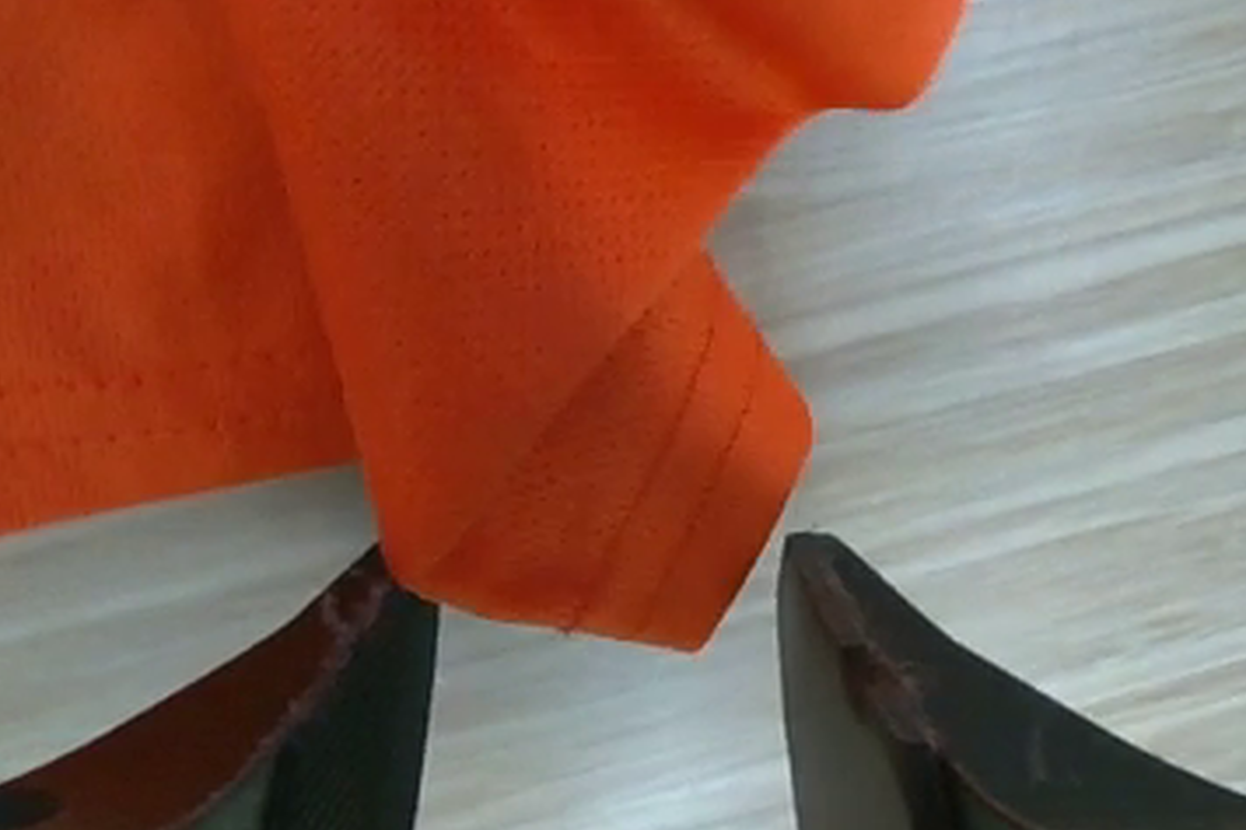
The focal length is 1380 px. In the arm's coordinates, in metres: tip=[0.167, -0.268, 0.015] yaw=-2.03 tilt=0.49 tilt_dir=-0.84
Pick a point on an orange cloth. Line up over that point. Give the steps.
Orange cloth: at (159, 22)
Going straight down, the gripper lands at: (616, 564)
Error right in the image ≈ -0.040 m
Error up in the image ≈ 0.058 m
Image right, in the arm's axes = (cos(yaw), sin(yaw)) = (cos(-2.03), sin(-2.03)) = (-0.443, -0.896)
Image up, in the arm's axes = (-sin(yaw), cos(yaw)) = (0.896, -0.443)
Move = error right × image right + error up × image up = -0.040 × (-0.443, -0.896) + 0.058 × (0.896, -0.443) = (0.070, 0.010) m
Target = tip + move = (0.167, -0.268) + (0.070, 0.010) = (0.237, -0.258) m
Length of the move = √(0.070² + 0.010²) = 0.071 m
Lined up already (within 0.02 m)? 0.071 ≥ 0.02, so no
